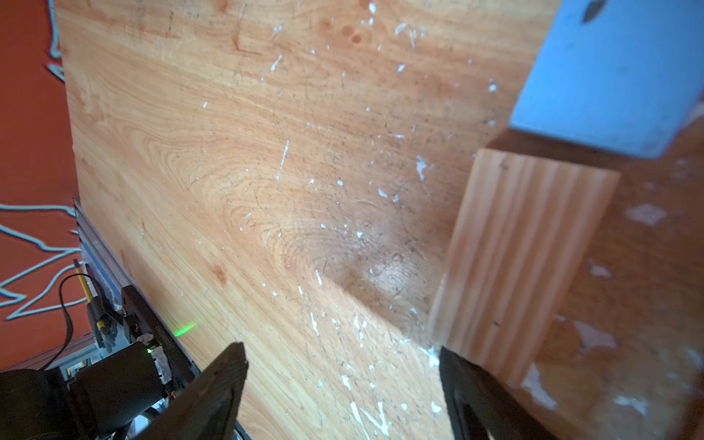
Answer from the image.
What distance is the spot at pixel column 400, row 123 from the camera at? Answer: approximately 9 centimeters
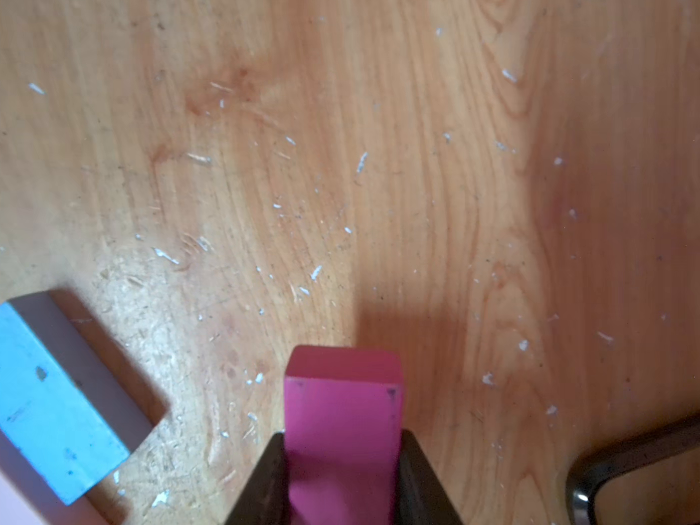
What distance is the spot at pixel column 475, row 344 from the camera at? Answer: approximately 13 centimeters
